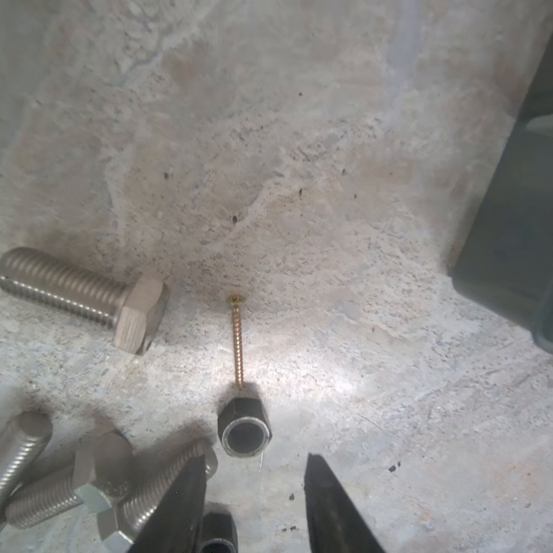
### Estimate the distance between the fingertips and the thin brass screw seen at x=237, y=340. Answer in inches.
1.8

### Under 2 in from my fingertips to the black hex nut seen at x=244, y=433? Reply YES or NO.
YES.

